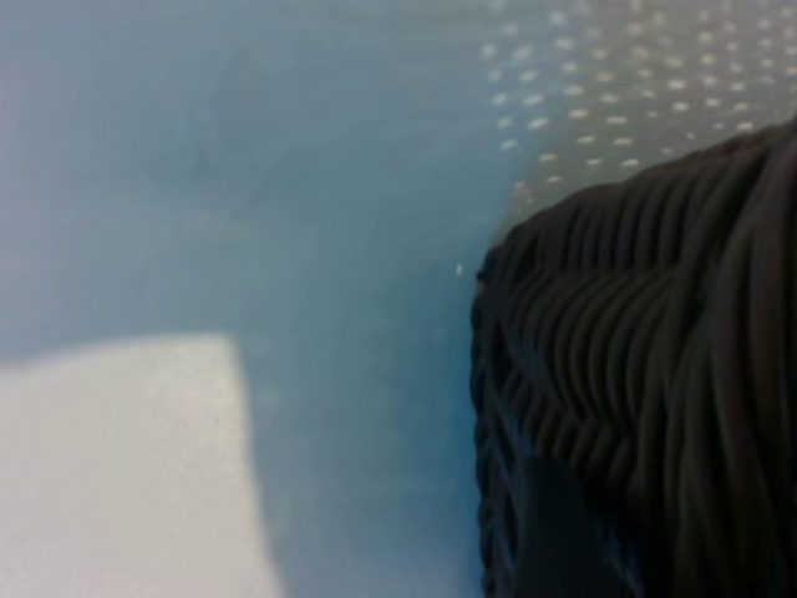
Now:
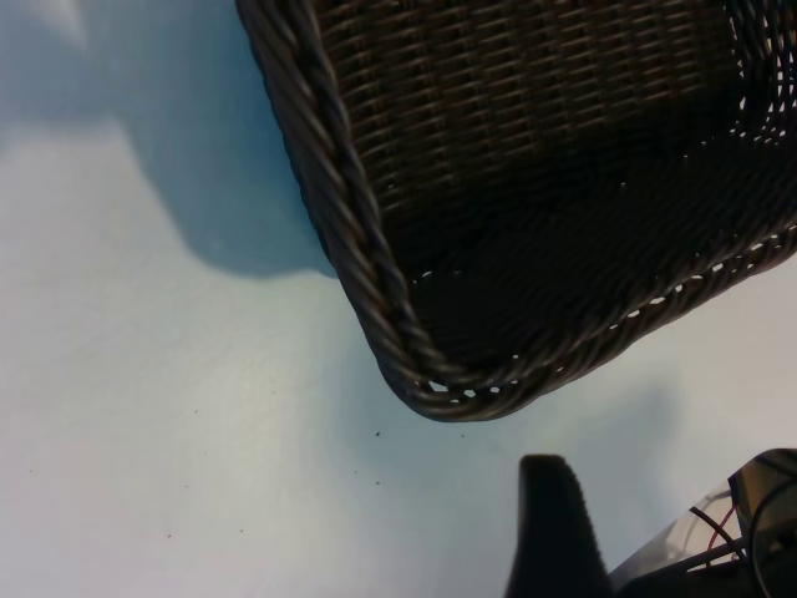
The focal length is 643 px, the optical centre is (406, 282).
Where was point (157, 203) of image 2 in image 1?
out of view
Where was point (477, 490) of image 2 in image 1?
out of view
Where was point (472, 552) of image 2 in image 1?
out of view
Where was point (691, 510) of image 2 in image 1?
out of view
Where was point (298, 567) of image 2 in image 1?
out of view
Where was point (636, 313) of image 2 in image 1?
out of view
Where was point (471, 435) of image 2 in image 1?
out of view
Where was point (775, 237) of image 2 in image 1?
out of view
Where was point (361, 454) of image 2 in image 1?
out of view
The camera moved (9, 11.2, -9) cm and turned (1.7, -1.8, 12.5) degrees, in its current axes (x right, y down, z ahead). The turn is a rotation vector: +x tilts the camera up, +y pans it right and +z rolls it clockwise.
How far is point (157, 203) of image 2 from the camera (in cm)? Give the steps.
In image 1: out of view, so can't triangulate
Estimated depth ≈ 21.4 cm
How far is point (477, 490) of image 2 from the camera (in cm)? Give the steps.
In image 1: out of view, so can't triangulate
Estimated depth ≈ 30.4 cm
